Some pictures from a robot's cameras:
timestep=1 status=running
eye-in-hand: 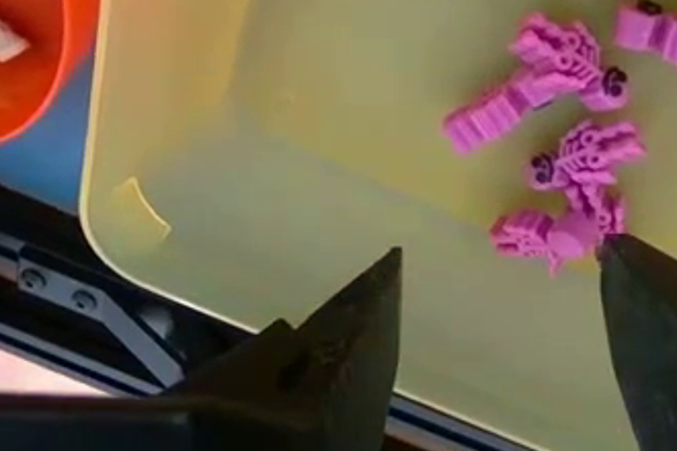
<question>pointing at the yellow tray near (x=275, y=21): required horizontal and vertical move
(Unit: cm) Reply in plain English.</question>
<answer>Just 5.5 centimetres to the left and 2.4 centimetres up.</answer>
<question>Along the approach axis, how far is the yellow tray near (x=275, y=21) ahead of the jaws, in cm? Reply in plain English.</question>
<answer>Around 10.2 centimetres forward.</answer>
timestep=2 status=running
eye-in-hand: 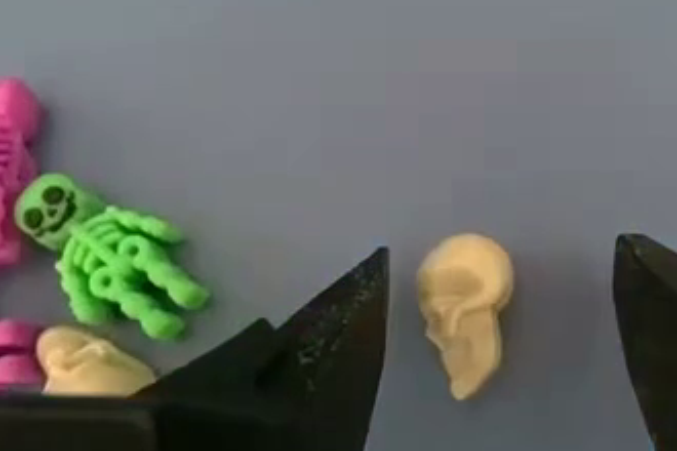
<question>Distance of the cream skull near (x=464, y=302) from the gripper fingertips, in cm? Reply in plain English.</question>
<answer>About 0.8 centimetres from the cream skull near (x=464, y=302).</answer>
